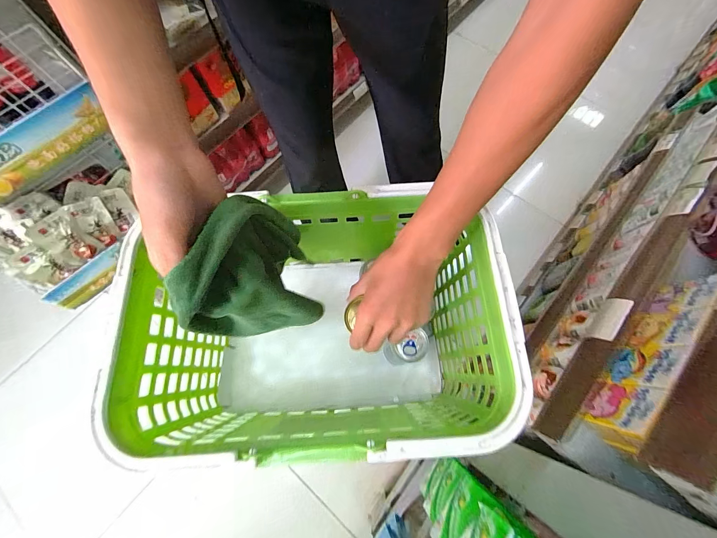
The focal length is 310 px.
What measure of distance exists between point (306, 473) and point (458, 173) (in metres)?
0.995

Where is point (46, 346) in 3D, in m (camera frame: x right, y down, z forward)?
(-1.166, 0.287, 1.141)

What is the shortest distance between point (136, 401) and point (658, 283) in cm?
62.9

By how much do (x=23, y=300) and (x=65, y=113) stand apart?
1132 millimetres

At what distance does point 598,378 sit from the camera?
348 millimetres

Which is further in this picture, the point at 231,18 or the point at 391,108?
the point at 391,108

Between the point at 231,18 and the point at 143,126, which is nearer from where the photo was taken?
the point at 143,126

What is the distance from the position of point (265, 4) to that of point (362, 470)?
1140 mm

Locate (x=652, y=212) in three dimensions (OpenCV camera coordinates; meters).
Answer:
(0.543, -0.105, 0.565)

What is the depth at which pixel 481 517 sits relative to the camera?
0.316 meters

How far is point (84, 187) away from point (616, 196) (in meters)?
1.377

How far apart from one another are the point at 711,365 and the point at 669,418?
53 millimetres

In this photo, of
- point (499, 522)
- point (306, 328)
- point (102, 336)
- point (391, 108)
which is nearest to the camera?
point (499, 522)

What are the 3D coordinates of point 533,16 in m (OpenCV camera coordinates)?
(0.132, -0.191, 0.231)

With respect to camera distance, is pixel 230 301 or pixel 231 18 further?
pixel 231 18

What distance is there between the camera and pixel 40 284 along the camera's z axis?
66.3 centimetres

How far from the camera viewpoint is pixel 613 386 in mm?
319

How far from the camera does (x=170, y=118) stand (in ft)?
0.810

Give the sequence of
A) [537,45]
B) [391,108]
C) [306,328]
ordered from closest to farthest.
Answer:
1. [537,45]
2. [306,328]
3. [391,108]

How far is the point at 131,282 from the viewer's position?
1.147 ft

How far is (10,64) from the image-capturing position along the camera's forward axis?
0.478 metres

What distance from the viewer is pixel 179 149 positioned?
24.5cm

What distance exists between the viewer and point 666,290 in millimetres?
357
